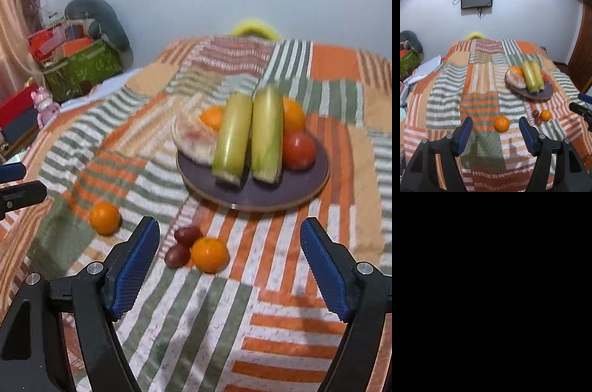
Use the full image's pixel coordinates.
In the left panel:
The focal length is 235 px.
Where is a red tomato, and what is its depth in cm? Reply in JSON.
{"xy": [298, 150], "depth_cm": 26.4}
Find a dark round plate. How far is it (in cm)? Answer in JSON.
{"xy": [254, 194], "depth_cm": 25.4}
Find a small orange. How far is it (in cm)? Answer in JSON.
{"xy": [209, 254], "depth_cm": 19.4}
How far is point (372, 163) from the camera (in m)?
0.272
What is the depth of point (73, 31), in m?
1.104
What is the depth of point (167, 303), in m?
0.175
